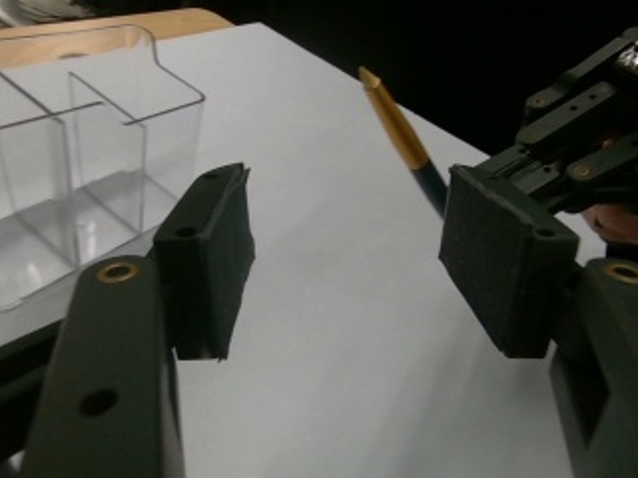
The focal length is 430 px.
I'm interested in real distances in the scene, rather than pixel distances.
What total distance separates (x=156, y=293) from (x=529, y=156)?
0.537ft

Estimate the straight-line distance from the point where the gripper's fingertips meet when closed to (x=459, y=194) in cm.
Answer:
3.0

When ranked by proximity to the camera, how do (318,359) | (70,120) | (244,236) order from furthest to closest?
(318,359) → (70,120) → (244,236)

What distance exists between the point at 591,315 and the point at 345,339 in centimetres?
19.9

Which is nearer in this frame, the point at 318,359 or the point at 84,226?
the point at 84,226

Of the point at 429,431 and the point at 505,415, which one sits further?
the point at 505,415

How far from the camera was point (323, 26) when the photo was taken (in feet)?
3.87

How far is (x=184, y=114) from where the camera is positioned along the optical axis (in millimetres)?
232

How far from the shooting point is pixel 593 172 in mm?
161

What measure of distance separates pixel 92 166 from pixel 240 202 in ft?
0.43

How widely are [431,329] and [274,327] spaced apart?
0.354 feet

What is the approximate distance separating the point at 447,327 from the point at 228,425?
16.0cm

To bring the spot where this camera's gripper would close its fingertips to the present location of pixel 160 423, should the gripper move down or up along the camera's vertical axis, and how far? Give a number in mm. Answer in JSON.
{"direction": "down", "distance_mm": 26}

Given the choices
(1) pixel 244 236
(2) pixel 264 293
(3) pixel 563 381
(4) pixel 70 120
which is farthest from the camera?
(2) pixel 264 293

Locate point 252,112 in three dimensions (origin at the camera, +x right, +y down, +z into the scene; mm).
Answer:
(-64, -122, 416)

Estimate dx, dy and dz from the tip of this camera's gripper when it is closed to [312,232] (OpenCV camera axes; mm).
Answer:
(-11, -1, 214)

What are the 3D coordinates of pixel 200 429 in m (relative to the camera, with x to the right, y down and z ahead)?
(-0.055, 0.089, 0.201)

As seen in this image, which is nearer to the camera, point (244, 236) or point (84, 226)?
point (244, 236)

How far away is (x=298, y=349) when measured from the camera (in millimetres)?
248

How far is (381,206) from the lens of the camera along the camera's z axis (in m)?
0.37

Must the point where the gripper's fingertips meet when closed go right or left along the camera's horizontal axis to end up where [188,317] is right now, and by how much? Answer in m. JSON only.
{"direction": "left", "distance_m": 0.031}

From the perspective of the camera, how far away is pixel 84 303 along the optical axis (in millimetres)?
68

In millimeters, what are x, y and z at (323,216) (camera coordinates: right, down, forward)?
(4, -18, 339)

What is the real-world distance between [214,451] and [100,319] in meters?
0.16

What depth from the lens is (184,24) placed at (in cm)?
55.9

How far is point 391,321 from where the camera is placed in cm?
28.3

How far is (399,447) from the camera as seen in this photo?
224mm
